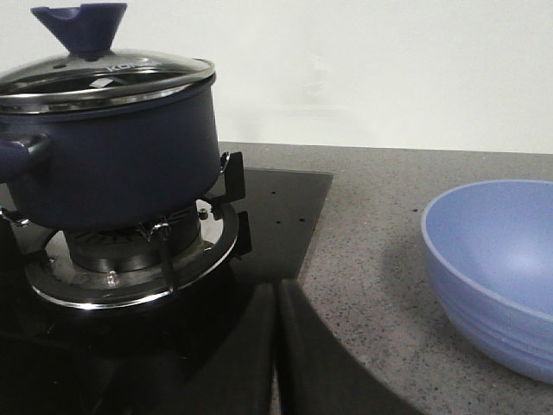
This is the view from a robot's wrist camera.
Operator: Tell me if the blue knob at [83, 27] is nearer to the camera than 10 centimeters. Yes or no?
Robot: no
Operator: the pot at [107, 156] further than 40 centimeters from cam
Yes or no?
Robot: no
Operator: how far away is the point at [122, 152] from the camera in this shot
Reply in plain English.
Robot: 26.5 centimeters, roughly.
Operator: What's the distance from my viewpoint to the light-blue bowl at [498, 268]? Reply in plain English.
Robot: It's about 30.7 centimeters away.
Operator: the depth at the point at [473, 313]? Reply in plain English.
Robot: The depth is 21.4 centimeters.
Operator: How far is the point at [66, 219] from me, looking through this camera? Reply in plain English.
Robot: Its depth is about 28.0 centimeters.
